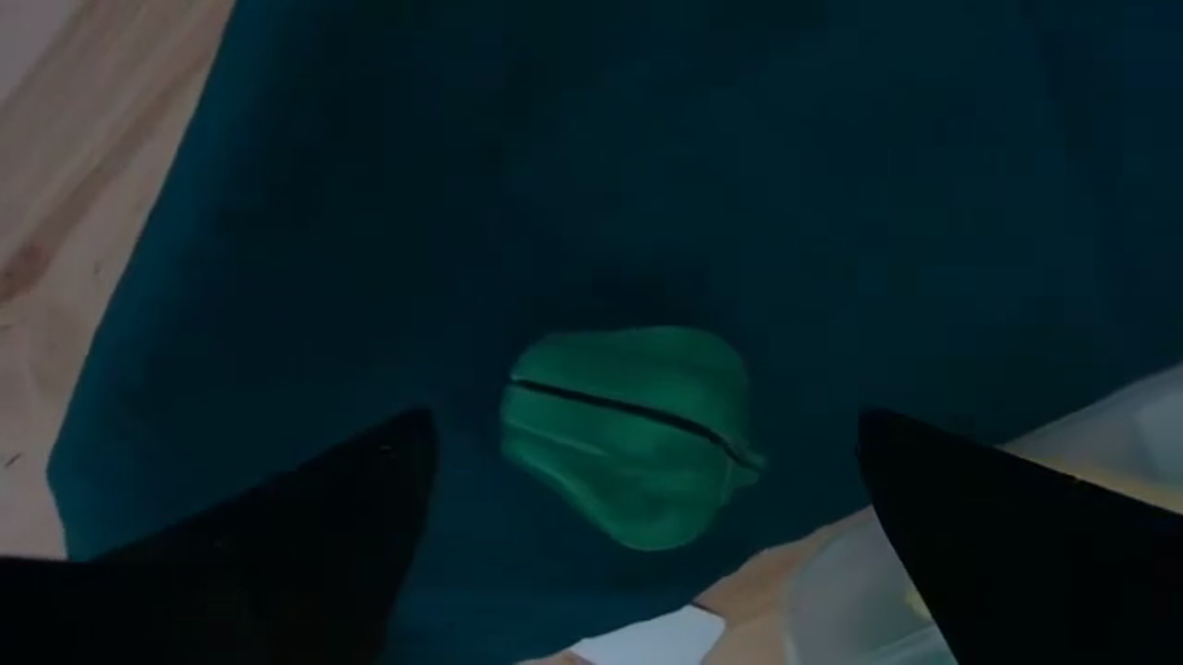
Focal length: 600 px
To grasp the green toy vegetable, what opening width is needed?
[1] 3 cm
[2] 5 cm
[2]
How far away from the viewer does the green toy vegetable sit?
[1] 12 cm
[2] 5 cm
[1]
